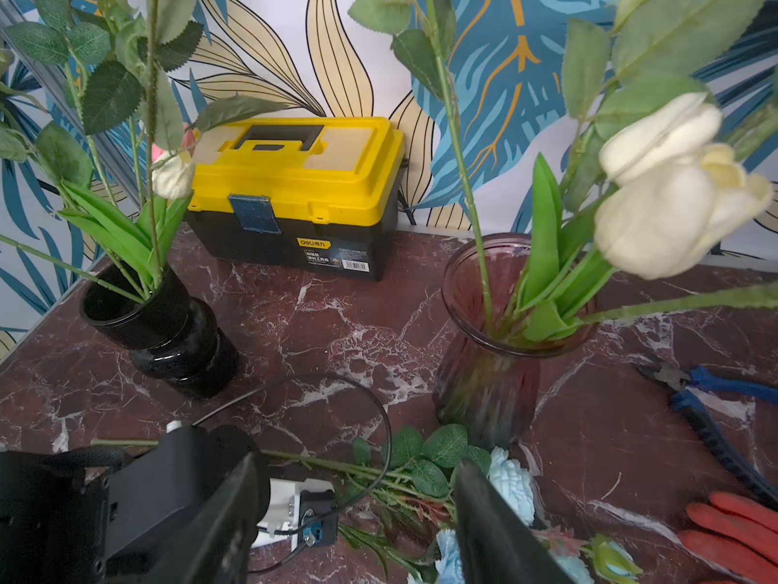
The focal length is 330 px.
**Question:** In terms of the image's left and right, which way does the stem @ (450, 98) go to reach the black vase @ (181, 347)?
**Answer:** left

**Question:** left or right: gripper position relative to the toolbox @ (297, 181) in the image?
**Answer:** right

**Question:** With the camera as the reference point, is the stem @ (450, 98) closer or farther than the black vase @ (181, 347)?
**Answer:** closer

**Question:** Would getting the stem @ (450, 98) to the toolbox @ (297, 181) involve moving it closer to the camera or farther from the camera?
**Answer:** farther

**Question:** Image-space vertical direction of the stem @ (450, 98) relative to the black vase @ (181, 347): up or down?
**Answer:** up

